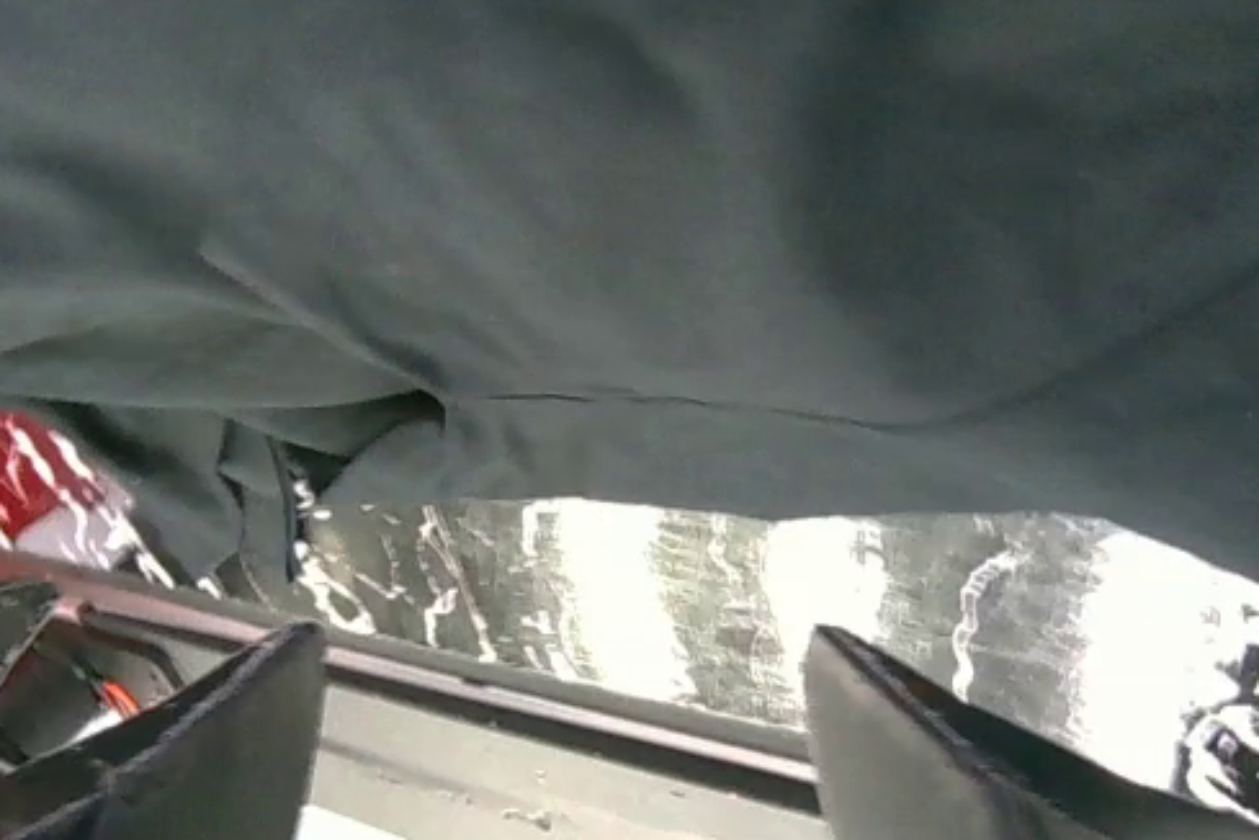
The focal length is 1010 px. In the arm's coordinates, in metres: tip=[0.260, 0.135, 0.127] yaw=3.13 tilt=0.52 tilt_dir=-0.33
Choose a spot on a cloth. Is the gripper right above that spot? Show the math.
Cloth: at (729, 197)
Where the gripper would land: (751, 380)
Gap right in the image ~ -0.008 m
Gap up in the image ~ 0.037 m
Image right, in the arm's axes = (cos(yaw), sin(yaw)) = (cos(3.13), sin(3.13)) = (-1.000, 0.012)
Image up, in the arm's axes = (-sin(yaw), cos(yaw)) = (-0.012, -1.000)
Move = gap right * image right + gap up * image up = -0.008 * (-1.000, 0.012) + 0.037 * (-0.012, -1.000) = (0.008, -0.037) m
New position = tip + move = (0.260, 0.135) + (0.008, -0.037) = (0.268, 0.098) m
Distance to move = sqrt(0.008**2 + (-0.037)**2) = 0.038 m
Lined up (within 0.02 m)? 0.038 >= 0.02, so no
